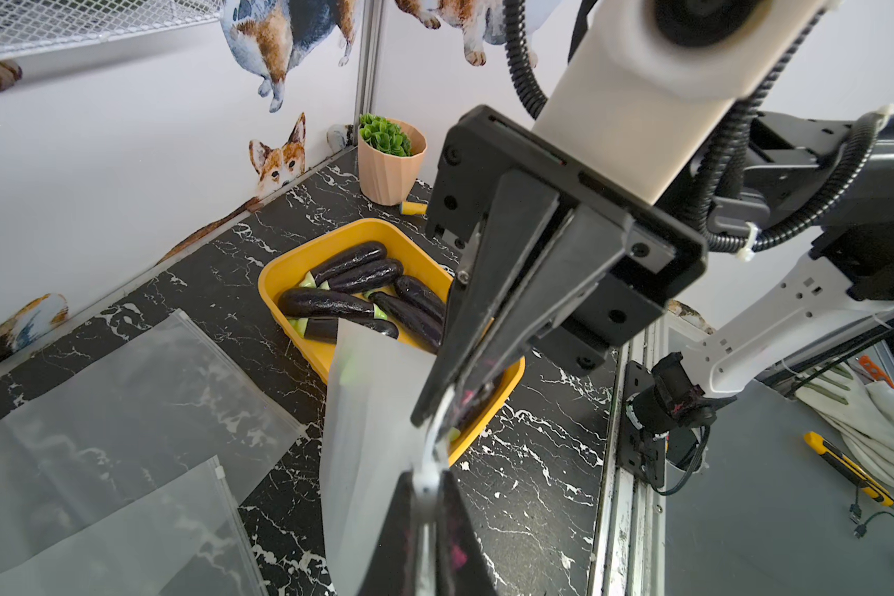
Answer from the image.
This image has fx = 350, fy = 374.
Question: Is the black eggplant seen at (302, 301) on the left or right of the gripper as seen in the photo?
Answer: left

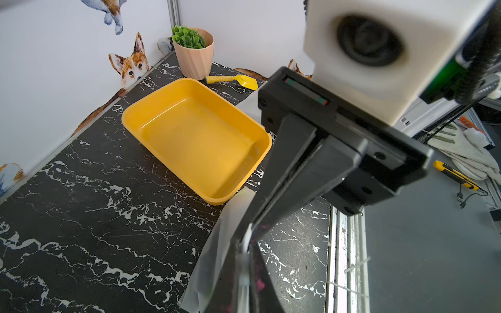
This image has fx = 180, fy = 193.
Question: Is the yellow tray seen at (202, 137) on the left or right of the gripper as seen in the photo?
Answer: left

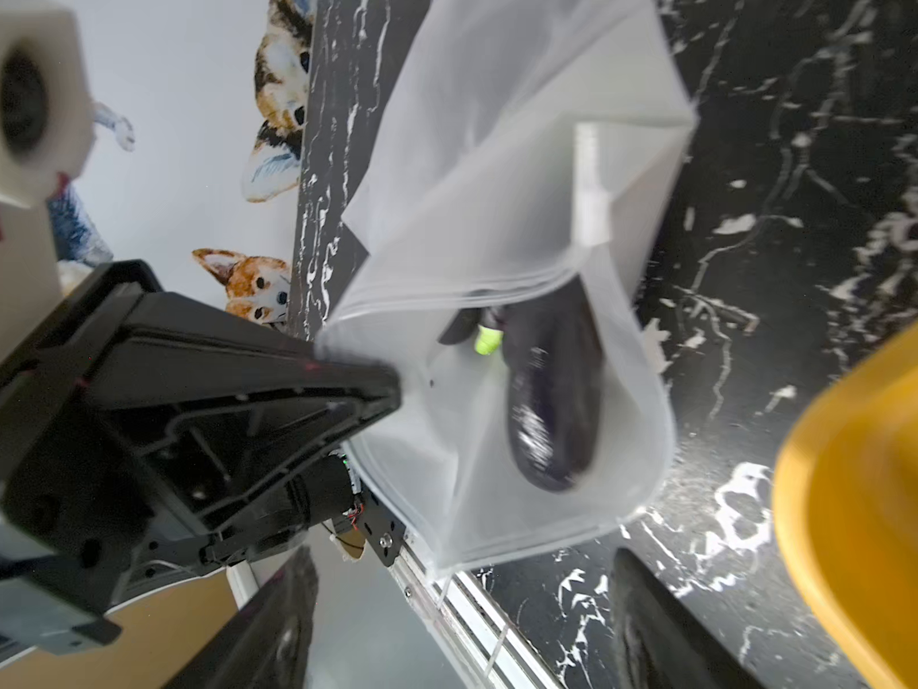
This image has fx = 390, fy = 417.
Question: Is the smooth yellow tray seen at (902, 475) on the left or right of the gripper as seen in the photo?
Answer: right

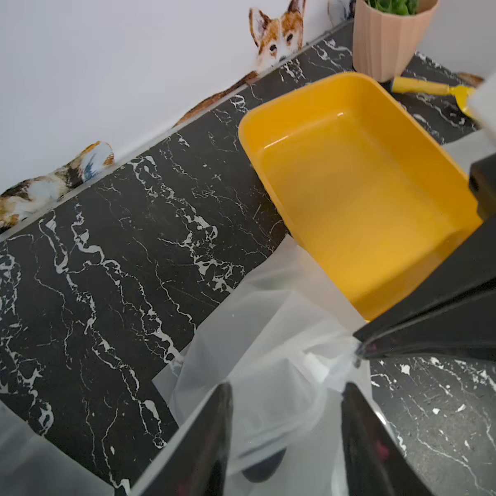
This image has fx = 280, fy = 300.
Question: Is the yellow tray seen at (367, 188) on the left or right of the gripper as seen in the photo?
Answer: right

